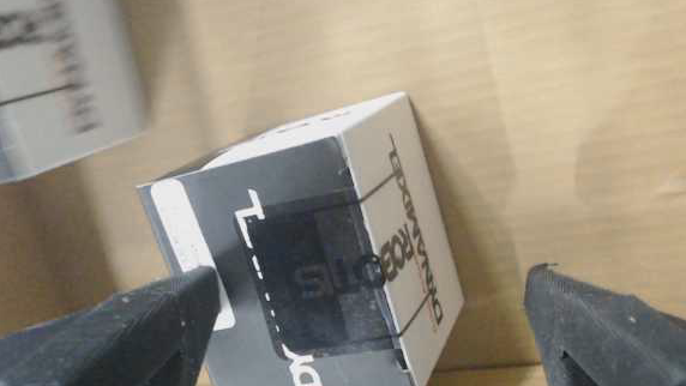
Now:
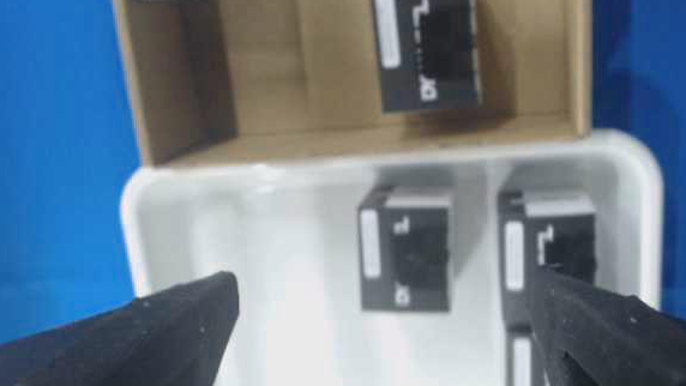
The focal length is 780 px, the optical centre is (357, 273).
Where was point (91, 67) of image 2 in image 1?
out of view
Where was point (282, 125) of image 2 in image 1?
hidden
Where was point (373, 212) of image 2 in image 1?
out of view
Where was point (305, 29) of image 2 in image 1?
hidden
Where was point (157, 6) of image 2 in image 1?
out of view
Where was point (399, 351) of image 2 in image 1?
out of view
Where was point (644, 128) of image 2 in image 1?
out of view
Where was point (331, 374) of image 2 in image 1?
out of view
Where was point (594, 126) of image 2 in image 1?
out of view
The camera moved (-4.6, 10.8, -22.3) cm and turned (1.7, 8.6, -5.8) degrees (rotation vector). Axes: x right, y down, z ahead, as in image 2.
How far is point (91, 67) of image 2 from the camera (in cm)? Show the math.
Match in image 1: out of view, so can't triangulate
Depth by eye ≈ 45.1 cm
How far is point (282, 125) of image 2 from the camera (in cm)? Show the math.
Match in image 1: hidden, so can't triangulate
Depth by eye ≈ 44.2 cm
